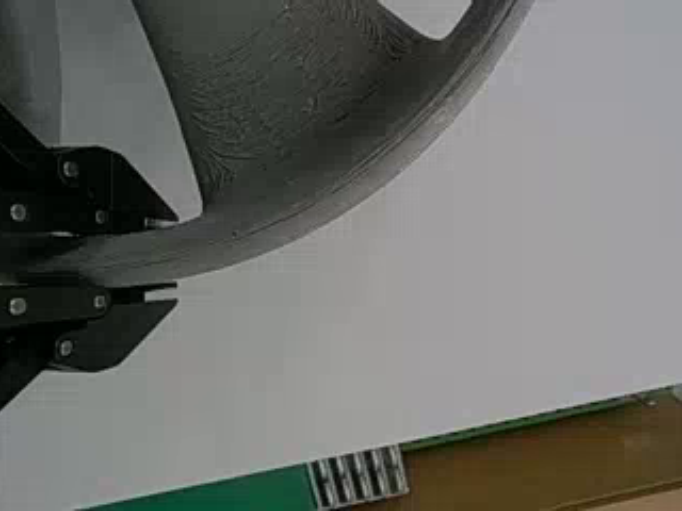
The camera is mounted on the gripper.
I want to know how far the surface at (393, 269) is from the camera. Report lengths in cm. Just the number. 25
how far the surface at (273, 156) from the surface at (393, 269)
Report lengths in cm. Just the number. 13
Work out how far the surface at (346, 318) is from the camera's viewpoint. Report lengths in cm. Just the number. 26
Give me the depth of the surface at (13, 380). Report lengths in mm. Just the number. 101
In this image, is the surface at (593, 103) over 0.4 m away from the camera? no
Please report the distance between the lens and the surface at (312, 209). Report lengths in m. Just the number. 0.12
